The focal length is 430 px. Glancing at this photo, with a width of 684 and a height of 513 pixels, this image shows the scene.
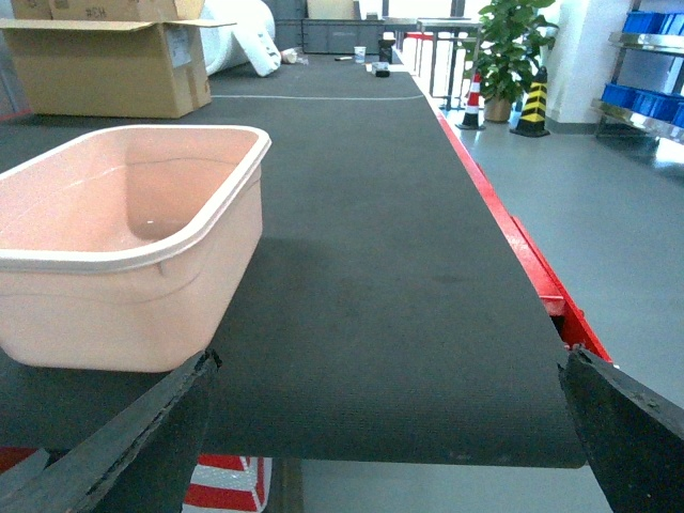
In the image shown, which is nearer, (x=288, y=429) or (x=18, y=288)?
(x=18, y=288)

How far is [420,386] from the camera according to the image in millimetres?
392

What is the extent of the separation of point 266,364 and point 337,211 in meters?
0.361

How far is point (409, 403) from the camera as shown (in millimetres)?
382

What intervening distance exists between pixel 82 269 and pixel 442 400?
1.000ft

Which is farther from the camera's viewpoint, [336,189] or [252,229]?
[336,189]

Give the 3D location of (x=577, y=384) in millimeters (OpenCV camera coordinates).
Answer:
(50, 26, 93)

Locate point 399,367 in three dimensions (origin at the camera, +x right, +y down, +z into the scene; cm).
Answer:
(4.7, 9.6, 40.7)

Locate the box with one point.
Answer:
(119, 247)

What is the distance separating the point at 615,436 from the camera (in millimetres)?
82

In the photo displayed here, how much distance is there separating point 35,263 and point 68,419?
0.158 m

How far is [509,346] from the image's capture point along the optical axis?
0.429 m

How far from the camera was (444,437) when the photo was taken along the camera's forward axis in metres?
0.371

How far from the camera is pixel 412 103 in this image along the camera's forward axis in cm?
146.9

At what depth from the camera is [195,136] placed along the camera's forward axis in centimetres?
54.6

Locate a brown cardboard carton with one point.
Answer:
(107, 64)

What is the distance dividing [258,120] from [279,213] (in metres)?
0.645

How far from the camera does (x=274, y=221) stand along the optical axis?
26.52 inches

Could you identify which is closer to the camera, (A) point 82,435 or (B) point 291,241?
(A) point 82,435
